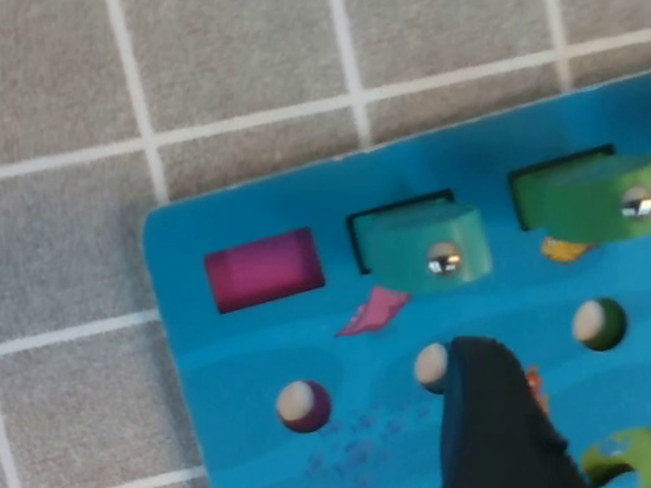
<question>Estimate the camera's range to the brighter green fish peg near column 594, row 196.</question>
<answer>157 mm.</answer>
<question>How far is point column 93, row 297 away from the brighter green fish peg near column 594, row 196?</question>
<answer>111 mm.</answer>
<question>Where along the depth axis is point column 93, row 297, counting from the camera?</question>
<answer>189 mm.</answer>
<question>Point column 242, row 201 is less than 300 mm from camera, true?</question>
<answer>Yes.</answer>
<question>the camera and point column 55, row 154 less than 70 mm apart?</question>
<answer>No.</answer>
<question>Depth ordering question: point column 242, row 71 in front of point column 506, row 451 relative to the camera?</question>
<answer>No.</answer>
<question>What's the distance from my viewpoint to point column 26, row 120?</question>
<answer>184 mm.</answer>
